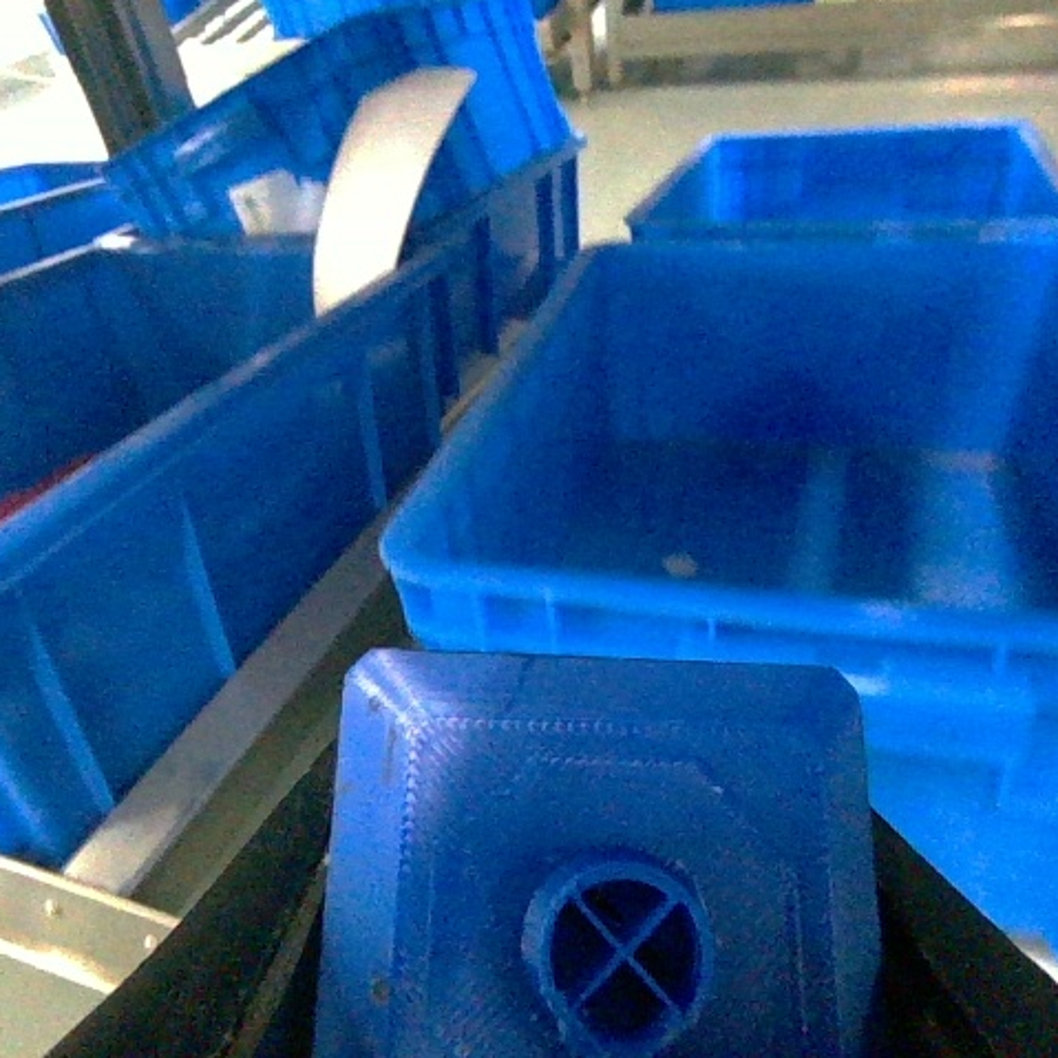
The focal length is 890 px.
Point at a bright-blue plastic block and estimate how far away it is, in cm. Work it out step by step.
Location: (599, 858)
Endpoints: (330, 854), (871, 854)
Size in pixels = 871 - 330 = 541 px
Actual size: about 4.1 cm
Distance = focal length * actual size / size in pixels = 890 * 4.1 / 541 = 6.7 cm
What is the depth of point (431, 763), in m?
0.07
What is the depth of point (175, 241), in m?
0.78
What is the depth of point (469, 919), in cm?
6.3
